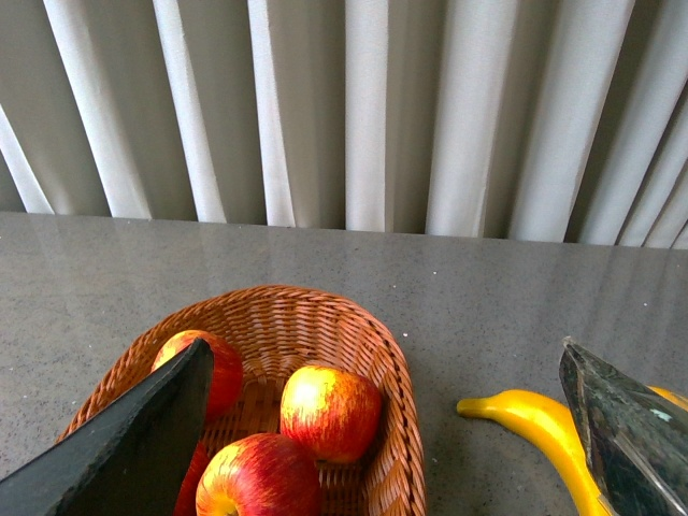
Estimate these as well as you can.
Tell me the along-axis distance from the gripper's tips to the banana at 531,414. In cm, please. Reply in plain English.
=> The forward distance from the fingertips along the gripper's axis to the banana at 531,414 is 16.5 cm.
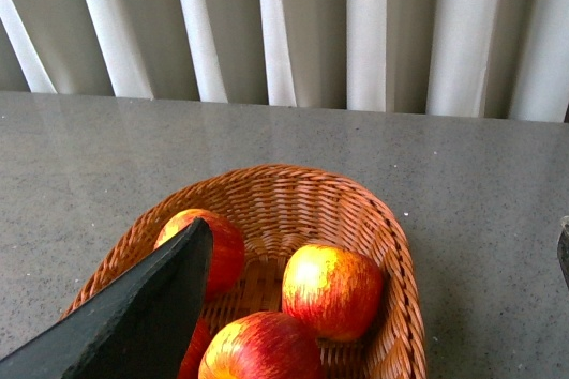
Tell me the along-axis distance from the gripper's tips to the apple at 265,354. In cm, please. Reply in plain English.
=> The forward distance from the fingertips along the gripper's axis to the apple at 265,354 is 7.1 cm.
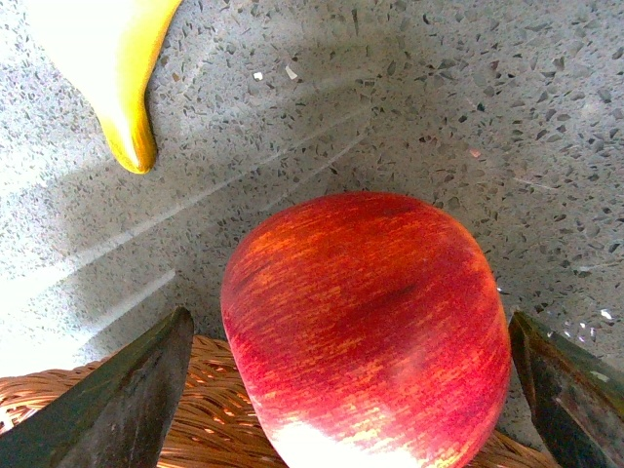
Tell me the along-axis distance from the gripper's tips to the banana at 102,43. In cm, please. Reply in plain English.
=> The forward distance from the fingertips along the gripper's axis to the banana at 102,43 is 5.3 cm.
